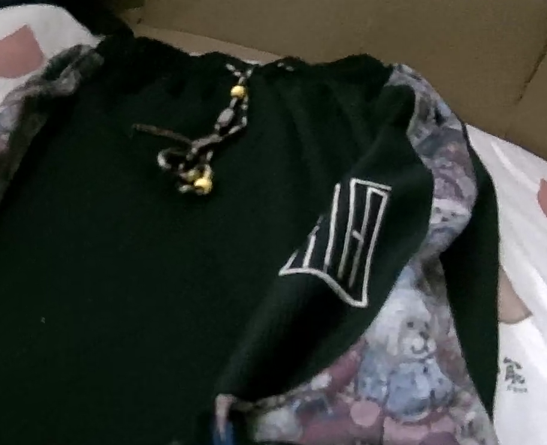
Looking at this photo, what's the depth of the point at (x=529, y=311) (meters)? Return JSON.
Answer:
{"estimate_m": 0.294}
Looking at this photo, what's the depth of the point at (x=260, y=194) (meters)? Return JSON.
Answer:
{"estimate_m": 0.293}
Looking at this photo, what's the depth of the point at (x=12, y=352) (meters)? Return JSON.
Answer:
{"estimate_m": 0.182}
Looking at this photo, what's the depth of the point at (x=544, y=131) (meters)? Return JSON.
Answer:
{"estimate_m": 0.492}
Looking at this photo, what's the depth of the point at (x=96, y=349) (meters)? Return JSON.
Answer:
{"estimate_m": 0.194}
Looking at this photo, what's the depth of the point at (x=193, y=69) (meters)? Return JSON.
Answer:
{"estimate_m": 0.375}
